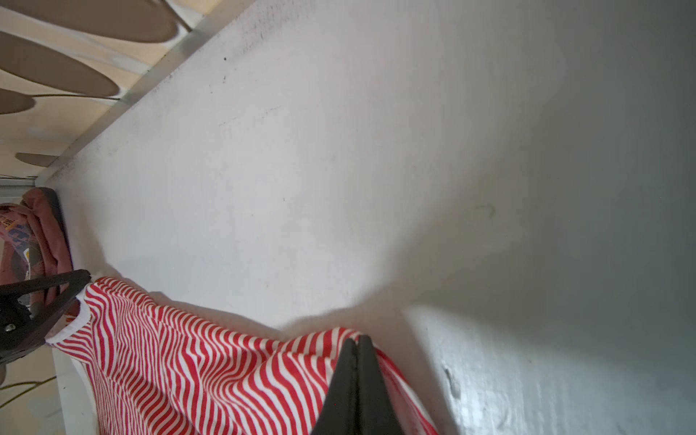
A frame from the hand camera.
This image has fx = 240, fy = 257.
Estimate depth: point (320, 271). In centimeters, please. 12.6 cm
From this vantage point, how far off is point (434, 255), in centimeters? 9.5 cm
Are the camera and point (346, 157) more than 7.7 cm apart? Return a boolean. True
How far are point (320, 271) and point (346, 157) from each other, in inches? 2.2 in
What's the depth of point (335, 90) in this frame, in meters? 0.115 m
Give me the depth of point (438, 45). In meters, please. 0.090 m
